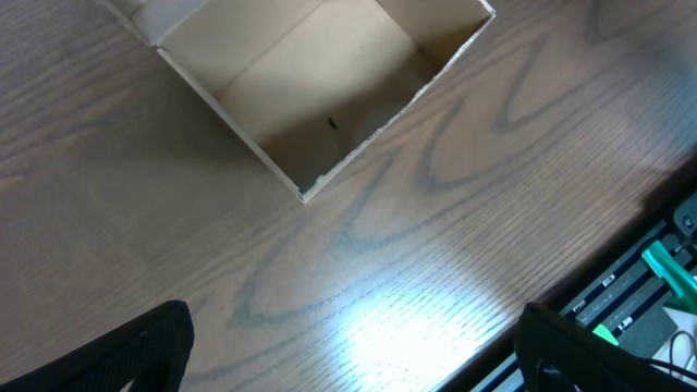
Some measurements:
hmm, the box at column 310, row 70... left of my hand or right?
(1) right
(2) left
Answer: 2
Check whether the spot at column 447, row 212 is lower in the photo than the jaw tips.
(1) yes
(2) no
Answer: 2
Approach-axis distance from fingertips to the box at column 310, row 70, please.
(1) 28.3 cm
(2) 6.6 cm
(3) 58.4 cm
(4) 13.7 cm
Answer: 1
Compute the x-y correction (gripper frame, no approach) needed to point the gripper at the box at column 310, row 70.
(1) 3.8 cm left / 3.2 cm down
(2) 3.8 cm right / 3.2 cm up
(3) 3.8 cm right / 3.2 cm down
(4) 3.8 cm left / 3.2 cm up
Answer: 4
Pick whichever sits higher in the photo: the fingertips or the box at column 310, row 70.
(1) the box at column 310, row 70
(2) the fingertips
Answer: 1
